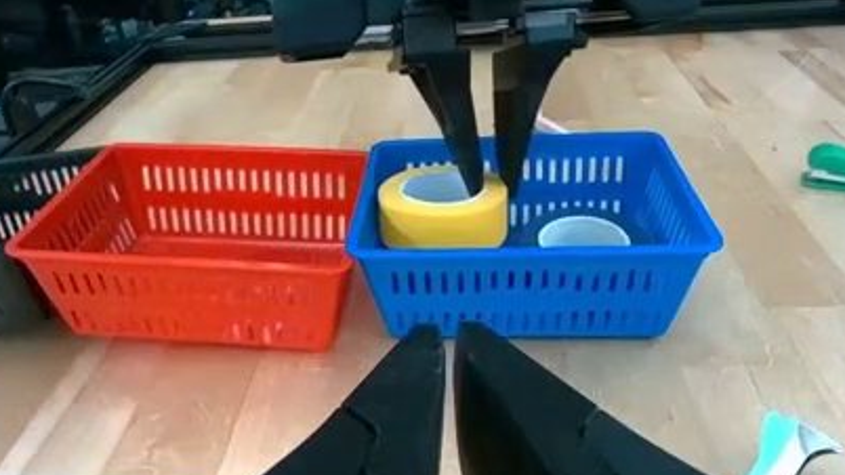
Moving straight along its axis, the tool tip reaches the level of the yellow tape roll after 213 mm.
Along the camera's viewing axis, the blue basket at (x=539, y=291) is 293 mm out.
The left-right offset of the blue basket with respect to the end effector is 57 mm to the right.
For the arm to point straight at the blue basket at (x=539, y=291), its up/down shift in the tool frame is 67 mm down.
